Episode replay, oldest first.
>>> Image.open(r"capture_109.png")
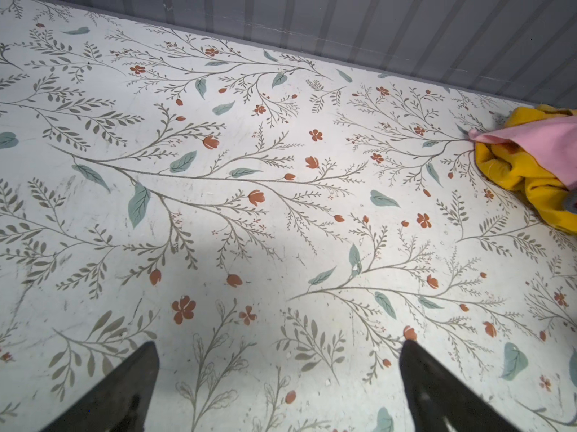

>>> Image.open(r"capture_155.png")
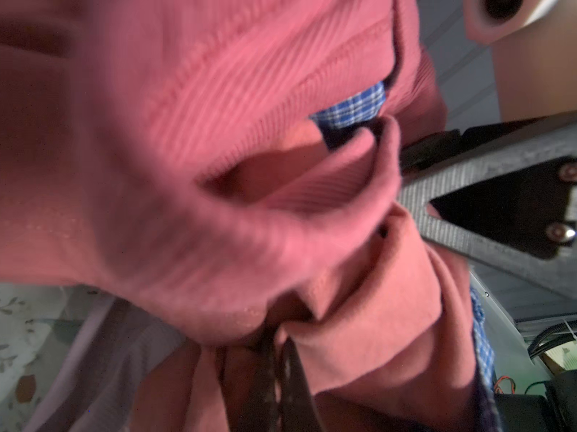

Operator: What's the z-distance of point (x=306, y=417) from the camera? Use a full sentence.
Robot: Looking through the camera, point (x=306, y=417) is about 0.061 m away.
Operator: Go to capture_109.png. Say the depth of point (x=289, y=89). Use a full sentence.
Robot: Point (x=289, y=89) is at a depth of 0.305 m.
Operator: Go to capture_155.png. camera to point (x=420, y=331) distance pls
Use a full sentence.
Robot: Measured from the camera, point (x=420, y=331) is 0.094 m away.
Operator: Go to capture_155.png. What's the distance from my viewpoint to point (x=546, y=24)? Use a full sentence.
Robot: Point (x=546, y=24) appears at a camera distance of 0.106 m.
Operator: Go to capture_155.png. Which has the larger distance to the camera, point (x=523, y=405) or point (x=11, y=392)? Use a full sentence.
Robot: Given point (x=523, y=405) and point (x=11, y=392), the farther one from the lens is point (x=523, y=405).
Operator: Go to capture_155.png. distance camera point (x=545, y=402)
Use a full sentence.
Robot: The distance between the lens and point (x=545, y=402) is 0.281 m.
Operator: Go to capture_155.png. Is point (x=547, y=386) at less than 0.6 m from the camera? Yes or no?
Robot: Yes
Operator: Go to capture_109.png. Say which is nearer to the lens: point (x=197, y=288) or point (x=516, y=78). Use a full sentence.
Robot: Comparing point (x=197, y=288) and point (x=516, y=78), the smaller distance from the camera belongs to point (x=197, y=288).
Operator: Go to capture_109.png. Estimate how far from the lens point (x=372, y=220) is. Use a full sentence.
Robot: Point (x=372, y=220) has a depth from the camera of 0.241 m.
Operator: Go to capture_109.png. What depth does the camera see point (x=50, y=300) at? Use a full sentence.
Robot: The picture puts point (x=50, y=300) at a depth of 0.152 m.
